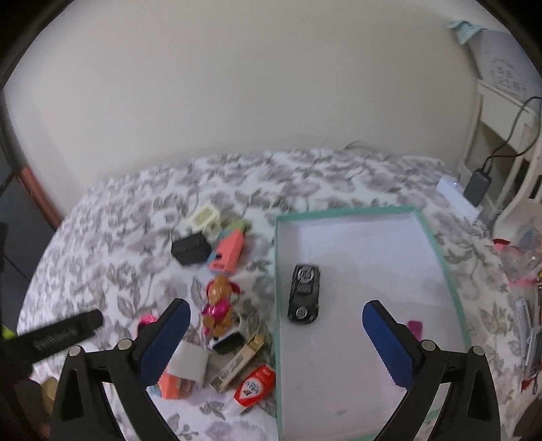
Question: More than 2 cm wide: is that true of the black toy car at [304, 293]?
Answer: Yes

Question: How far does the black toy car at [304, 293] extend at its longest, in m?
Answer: 0.070 m

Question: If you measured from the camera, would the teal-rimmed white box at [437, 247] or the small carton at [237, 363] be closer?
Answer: The small carton

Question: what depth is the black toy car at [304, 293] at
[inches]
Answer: 8.8 in

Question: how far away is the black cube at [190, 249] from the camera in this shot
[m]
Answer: 0.274 m

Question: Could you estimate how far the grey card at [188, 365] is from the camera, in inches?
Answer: 7.0 in

